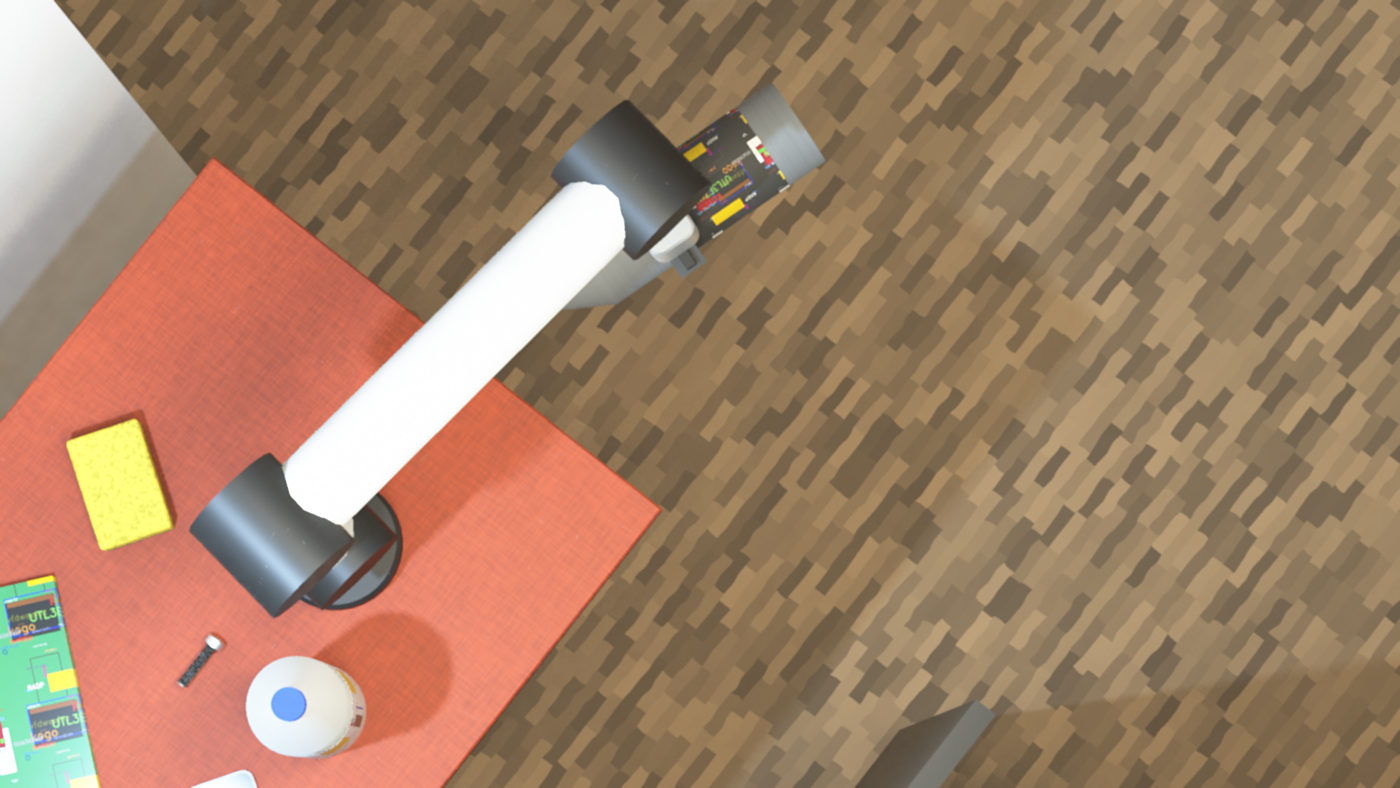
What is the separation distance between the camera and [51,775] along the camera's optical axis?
4155 millimetres

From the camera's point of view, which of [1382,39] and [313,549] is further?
[1382,39]

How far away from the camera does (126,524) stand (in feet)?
13.657

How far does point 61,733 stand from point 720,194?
0.793 m

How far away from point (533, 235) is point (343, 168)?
1.364m

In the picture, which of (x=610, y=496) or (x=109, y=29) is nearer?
(x=610, y=496)

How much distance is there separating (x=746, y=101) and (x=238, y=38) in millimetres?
1206

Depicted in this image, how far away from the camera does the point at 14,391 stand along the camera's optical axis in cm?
504.6

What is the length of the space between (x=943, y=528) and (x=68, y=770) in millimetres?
1295

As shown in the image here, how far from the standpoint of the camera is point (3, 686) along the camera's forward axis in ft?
13.656

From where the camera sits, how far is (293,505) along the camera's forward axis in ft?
12.212

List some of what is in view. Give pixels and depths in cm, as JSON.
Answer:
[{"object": "bolt", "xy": [201, 660], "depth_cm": 416.9}, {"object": "bottle", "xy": [305, 708], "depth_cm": 387.7}]

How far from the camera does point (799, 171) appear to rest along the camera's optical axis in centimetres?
409.4

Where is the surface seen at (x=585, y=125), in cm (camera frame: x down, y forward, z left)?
(-30.9, 514.3, 13.2)

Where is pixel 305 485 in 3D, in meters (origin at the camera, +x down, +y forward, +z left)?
(0.076, 3.732, 0.329)

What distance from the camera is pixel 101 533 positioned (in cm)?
416.2

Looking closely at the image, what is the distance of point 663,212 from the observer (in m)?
3.809

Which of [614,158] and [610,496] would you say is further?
[610,496]
